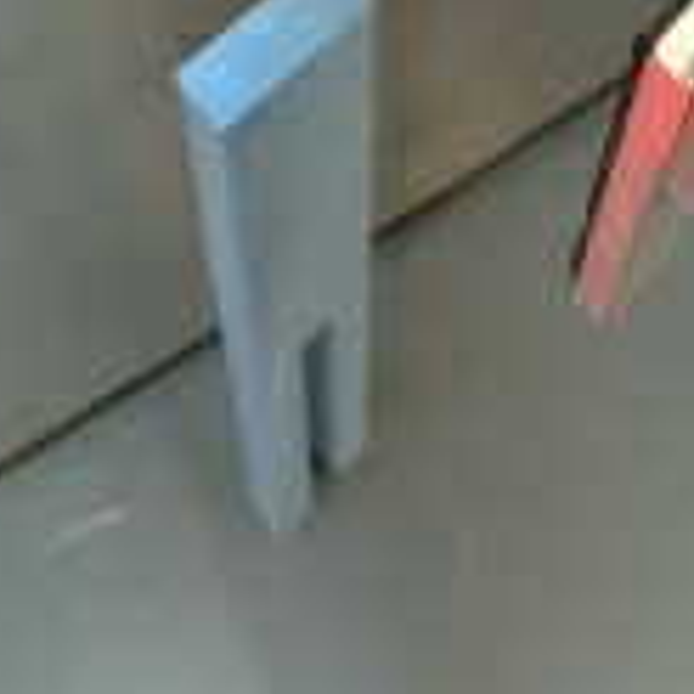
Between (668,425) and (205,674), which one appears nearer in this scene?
(205,674)

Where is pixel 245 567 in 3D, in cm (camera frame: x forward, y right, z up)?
(28.7, -3.2, -5.2)

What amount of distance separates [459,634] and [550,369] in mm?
78

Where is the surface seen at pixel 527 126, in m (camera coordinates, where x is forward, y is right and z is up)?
(0.349, 0.072, 0.066)

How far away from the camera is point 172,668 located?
0.275 m

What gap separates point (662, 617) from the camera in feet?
0.913

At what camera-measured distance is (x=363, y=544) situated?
289 millimetres

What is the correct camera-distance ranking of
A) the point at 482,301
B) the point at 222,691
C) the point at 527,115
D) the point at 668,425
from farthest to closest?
the point at 527,115
the point at 482,301
the point at 668,425
the point at 222,691

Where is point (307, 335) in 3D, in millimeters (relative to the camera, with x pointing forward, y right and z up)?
(229, -10, 3)

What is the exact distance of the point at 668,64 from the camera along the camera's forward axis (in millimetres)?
111

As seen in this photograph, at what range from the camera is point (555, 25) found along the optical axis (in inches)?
13.55

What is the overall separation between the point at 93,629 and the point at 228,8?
0.157 metres

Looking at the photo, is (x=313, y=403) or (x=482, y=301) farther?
(x=482, y=301)

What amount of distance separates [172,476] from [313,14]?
15.9 cm

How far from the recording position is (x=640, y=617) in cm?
27.8

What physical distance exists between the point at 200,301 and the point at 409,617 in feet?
0.351

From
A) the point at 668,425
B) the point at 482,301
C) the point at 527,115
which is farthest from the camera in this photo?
the point at 527,115

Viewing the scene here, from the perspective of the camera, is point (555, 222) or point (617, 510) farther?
point (555, 222)

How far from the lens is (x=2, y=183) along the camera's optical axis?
279 mm

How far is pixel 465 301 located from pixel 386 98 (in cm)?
6.3

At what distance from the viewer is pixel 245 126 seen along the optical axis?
0.165 metres

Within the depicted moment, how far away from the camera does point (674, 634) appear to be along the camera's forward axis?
276mm

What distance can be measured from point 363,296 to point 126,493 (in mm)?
106
